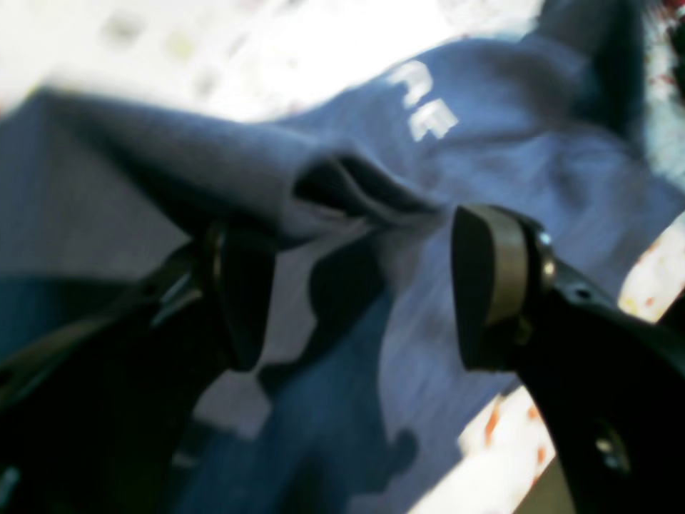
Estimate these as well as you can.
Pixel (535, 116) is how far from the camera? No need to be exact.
254 mm
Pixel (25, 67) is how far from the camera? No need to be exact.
160 mm
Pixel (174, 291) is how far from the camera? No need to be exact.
79 mm
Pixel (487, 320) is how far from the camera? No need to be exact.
81 mm
